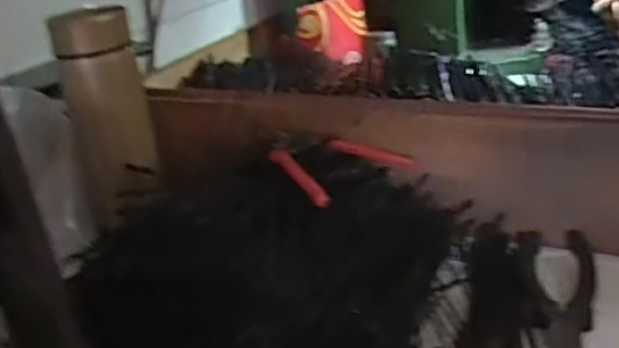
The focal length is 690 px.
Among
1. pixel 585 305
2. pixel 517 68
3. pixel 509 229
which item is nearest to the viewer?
pixel 585 305

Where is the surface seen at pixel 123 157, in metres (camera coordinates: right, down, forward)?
(-0.150, -0.013, 0.556)

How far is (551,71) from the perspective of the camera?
97.5 centimetres

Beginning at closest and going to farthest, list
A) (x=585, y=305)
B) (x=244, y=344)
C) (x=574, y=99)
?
(x=244, y=344) → (x=585, y=305) → (x=574, y=99)

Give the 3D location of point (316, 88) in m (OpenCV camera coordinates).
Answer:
(0.009, -0.103, 0.831)

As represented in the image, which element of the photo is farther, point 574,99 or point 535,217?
point 574,99

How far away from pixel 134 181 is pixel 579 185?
1.152ft

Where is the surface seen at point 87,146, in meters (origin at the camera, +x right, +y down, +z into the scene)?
(-0.176, -0.022, 0.545)

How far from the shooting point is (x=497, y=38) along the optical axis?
1.106 metres

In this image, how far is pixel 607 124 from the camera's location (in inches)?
20.58

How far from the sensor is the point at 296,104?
0.638 m

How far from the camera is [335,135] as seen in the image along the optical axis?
0.606 meters

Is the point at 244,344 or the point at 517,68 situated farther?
the point at 517,68

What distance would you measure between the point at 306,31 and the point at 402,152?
0.400 m

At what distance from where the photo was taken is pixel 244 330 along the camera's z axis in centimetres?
42.9

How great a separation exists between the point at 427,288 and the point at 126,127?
0.881 feet

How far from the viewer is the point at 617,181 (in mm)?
528

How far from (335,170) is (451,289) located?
0.503 ft

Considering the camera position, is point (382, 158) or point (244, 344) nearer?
point (244, 344)

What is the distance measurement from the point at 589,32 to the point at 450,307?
2.385 ft

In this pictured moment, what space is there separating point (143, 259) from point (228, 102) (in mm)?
236

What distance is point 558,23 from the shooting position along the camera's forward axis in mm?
1055

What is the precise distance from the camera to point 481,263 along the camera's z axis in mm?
553
